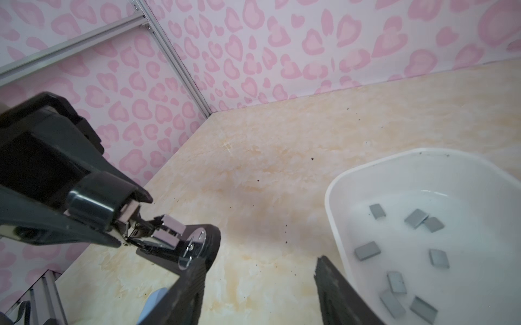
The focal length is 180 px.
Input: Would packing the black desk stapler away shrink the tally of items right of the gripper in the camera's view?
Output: no
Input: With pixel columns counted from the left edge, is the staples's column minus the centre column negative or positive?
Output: positive
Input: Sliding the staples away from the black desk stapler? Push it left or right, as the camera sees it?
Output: right
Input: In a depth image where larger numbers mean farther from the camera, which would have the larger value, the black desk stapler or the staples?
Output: the staples
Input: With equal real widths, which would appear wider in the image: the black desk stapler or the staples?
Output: the black desk stapler
